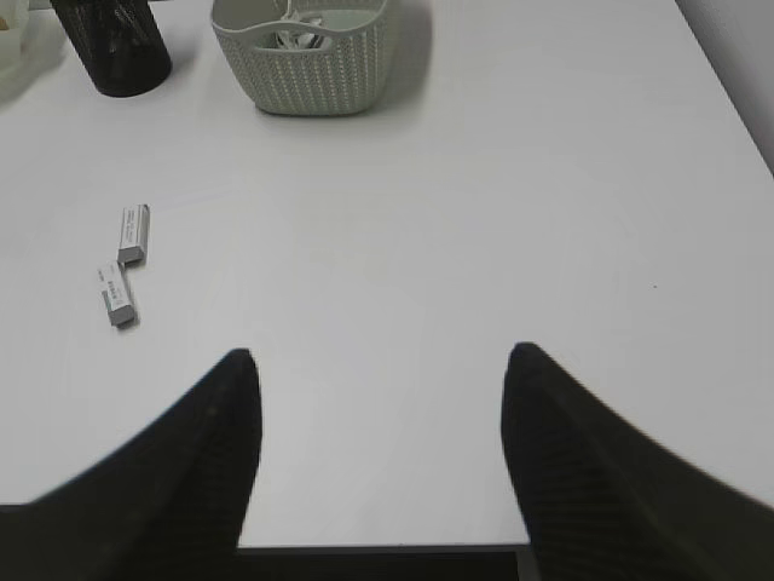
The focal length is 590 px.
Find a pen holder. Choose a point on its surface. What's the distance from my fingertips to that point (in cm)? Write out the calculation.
Where the fingertips would meet: at (383, 393), depth ≈ 12.1 cm
Pen holder: at (114, 35), depth ≈ 54.3 cm
Forward = object depth - fingertip depth = 54.3 - 12.1 = 42.2 cm
Right of the fingertips ≈ -24.8 cm
Down from the fingertips ≈ -23.6 cm
Distance = sqrt(forward^2 + right^2 + down^2) = sqrt(42.2^2 + (-24.8)^2 + (-23.6)^2) = 54.3 cm
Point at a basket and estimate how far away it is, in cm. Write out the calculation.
Position in the image: (336, 78)
Opposite edges: (226, 58), (391, 58)
Size in pixels = 391 - 226 = 165 px
Actual size ≈ 13.7 cm
Distance from the camera = focal length * actual size / size in pixels = 590 * 13.7 / 165 = 49.0 cm
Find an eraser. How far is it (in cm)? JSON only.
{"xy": [133, 247], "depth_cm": 43.8}
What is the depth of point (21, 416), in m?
0.372
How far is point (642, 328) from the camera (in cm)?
37.6
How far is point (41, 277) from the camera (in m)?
0.441
